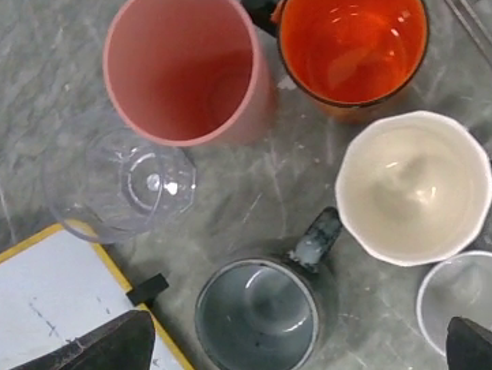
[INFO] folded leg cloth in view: false
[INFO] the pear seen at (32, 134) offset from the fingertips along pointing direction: no pear in this image
[INFO] pink tumbler pixel: (183, 60)
[INFO] orange mug pixel: (350, 29)
